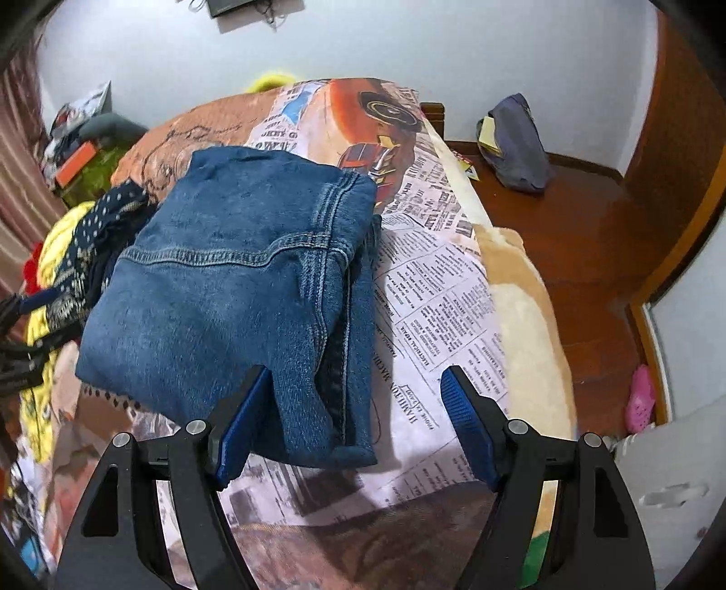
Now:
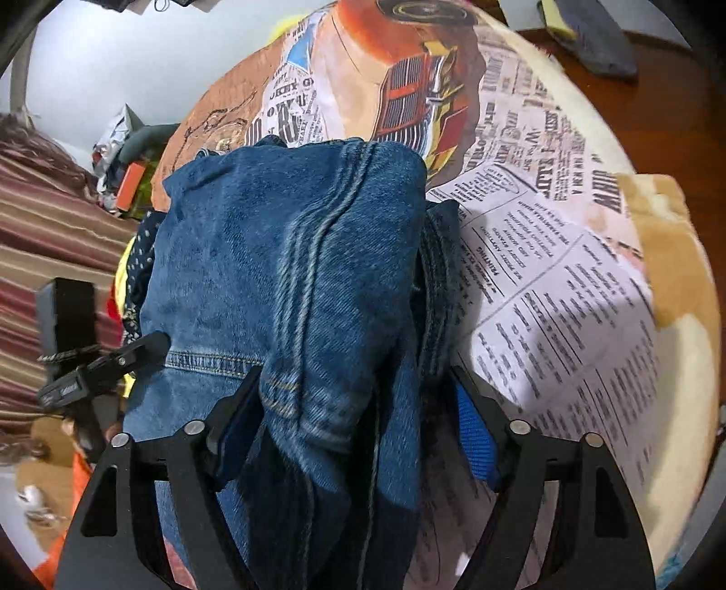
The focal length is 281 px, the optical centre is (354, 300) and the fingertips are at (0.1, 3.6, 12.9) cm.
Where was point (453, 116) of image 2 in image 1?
[383, 185]
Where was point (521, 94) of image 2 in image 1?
[430, 181]
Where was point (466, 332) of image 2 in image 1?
[380, 274]
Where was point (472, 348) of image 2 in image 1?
[385, 280]
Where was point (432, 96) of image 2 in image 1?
[373, 172]
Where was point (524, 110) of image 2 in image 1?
[429, 190]
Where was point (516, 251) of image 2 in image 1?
[408, 247]
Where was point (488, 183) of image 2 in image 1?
[397, 220]
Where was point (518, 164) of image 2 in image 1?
[416, 214]
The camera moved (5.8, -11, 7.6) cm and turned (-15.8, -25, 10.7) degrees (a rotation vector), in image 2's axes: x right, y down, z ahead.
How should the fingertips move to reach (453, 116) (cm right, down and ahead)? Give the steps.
In image 1: (383, 185)
Lens distortion: too large to triangulate
Estimated depth ≈ 19.3 cm
Right of the camera ≈ 8.6 cm
Down from the camera ≈ -15.9 cm
From the fingertips = (right, down, depth) - fingertips = (8.6, -15.9, 19.3) - (0.1, 3.6, 12.9) = (8.5, -19.5, 6.4) cm
Between the fingers? no
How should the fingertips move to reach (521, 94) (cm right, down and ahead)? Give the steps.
In image 1: (430, 181)
Lens distortion: too large to triangulate
Estimated depth ≈ 16.1 cm
Right of the camera ≈ 14.5 cm
Down from the camera ≈ -17.9 cm
From the fingertips = (right, down, depth) - fingertips = (14.5, -17.9, 16.1) - (0.1, 3.6, 12.9) = (14.4, -21.5, 3.2) cm
Between the fingers? no
